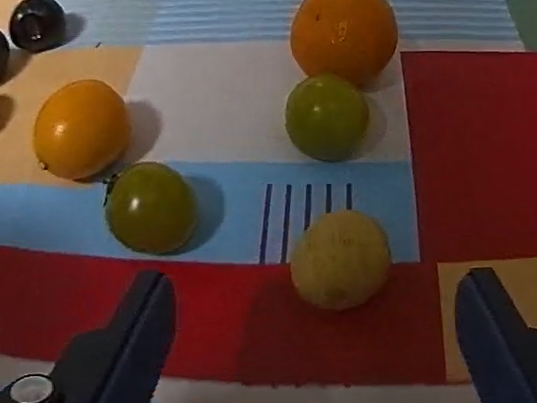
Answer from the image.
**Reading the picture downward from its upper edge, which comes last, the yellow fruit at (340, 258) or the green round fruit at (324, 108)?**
the yellow fruit

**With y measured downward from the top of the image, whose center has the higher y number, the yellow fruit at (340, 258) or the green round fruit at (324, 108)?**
the yellow fruit

